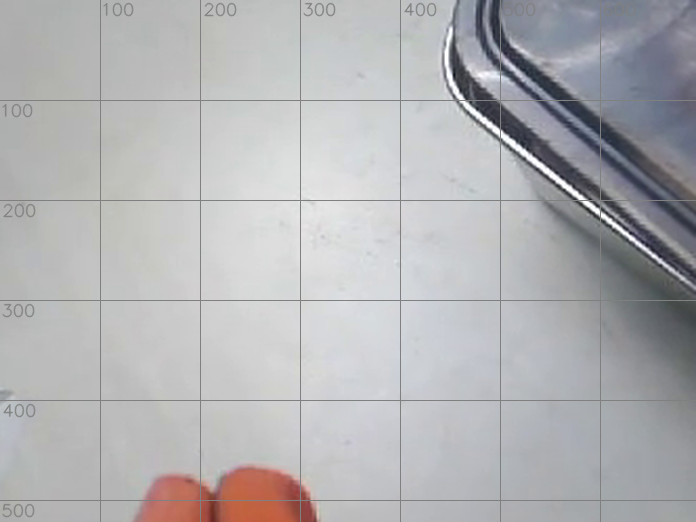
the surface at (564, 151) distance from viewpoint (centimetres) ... 27
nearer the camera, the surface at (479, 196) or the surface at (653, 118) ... surface at (653, 118)
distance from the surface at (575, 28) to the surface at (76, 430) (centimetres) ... 23
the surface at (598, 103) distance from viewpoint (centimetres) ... 27
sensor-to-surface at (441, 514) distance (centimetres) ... 32
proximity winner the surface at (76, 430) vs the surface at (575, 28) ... surface at (575, 28)
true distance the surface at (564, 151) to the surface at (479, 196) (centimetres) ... 10
